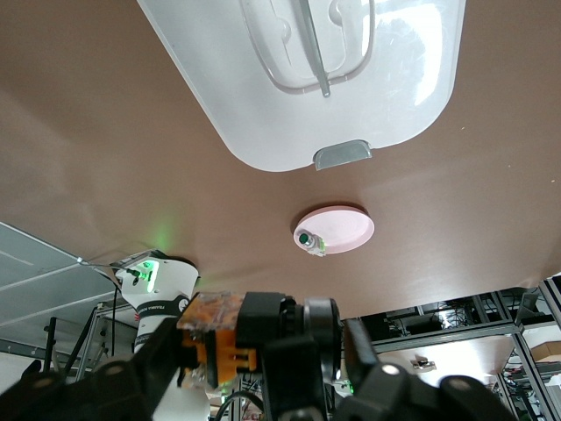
which one closer to camera, the surface at column 393, row 67 or the surface at column 515, row 195? Answer: the surface at column 393, row 67
Give the depth of the surface at column 500, row 41 relative to the camera. Answer: ~44.0 cm
the surface at column 392, row 195 vs the surface at column 328, row 250, which is further away Answer: the surface at column 328, row 250
Need depth of the surface at column 147, row 319 from the camera. Answer: ~79.7 cm
How much distance separates the camera from the surface at column 162, row 270? Answer: ~84.3 cm
Distance of the surface at column 328, row 250 relative to the surface at column 500, row 41? Answer: ~53.8 cm
